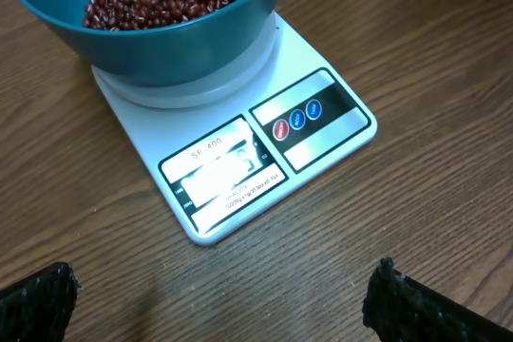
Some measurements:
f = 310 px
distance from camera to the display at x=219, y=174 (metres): 0.202
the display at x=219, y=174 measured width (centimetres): 6.8
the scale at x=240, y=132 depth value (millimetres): 211
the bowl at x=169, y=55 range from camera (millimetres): 159
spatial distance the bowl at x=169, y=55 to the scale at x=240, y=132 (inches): 2.9
